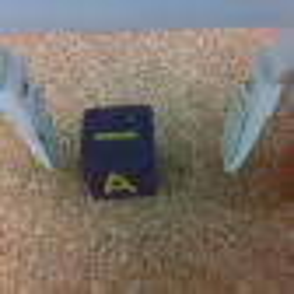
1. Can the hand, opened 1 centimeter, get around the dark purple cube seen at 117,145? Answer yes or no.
No.
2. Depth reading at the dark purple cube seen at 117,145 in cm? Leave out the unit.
17.0
